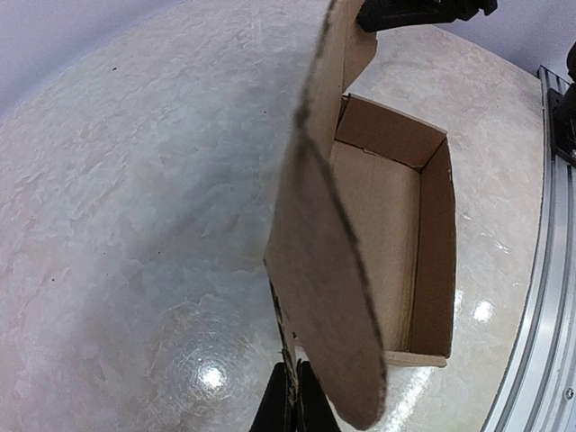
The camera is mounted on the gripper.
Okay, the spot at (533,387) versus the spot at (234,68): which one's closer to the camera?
spot at (533,387)
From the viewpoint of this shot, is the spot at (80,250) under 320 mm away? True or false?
True.
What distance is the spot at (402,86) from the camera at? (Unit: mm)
364
